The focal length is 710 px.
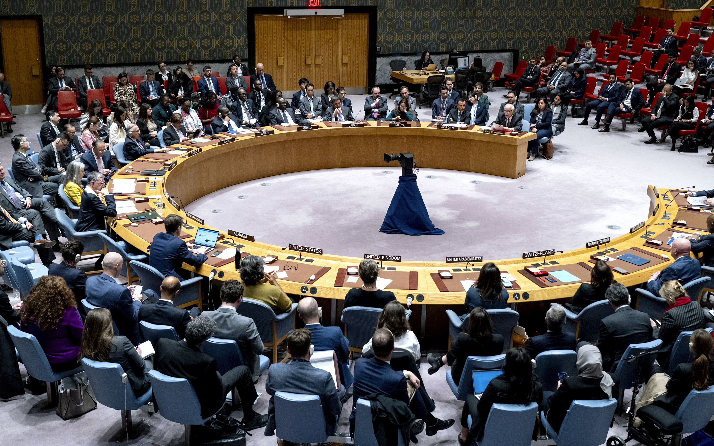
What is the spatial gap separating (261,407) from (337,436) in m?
1.05

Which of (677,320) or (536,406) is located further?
(677,320)

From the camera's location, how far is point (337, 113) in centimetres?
1331

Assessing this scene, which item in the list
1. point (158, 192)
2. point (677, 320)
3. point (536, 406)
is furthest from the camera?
point (158, 192)

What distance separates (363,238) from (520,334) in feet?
13.2

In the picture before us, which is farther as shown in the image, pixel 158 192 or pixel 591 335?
pixel 158 192

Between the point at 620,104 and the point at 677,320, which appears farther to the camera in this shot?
the point at 620,104

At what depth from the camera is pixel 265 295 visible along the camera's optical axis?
5738 mm

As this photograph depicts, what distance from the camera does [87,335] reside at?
472cm

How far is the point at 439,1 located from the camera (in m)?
19.3

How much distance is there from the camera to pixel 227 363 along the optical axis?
16.6ft

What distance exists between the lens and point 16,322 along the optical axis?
5485mm

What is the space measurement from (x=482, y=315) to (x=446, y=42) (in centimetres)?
1602

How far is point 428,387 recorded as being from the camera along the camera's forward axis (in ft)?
18.8

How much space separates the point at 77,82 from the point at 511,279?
39.5 ft

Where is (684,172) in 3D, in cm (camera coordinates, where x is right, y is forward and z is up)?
(569, 1243, 87)

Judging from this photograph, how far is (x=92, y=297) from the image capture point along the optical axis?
18.3 ft

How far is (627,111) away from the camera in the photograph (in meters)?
15.5

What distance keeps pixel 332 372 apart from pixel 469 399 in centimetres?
93

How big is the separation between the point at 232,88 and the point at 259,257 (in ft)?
32.5

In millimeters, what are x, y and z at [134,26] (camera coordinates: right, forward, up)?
(-5197, 16696, 4601)

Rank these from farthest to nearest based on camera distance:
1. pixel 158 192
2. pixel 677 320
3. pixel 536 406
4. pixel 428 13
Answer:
pixel 428 13 → pixel 158 192 → pixel 677 320 → pixel 536 406

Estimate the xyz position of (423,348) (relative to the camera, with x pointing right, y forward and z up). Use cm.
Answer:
(59, 632, -111)
